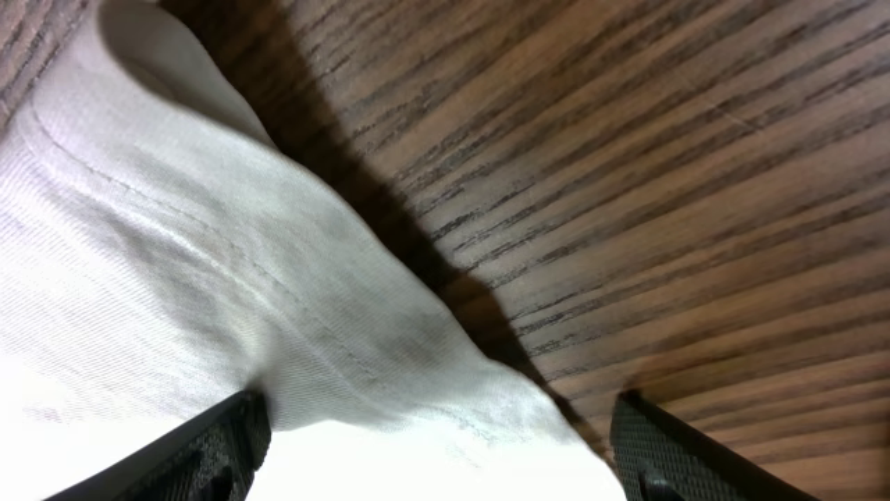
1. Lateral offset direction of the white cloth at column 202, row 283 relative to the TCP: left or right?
left
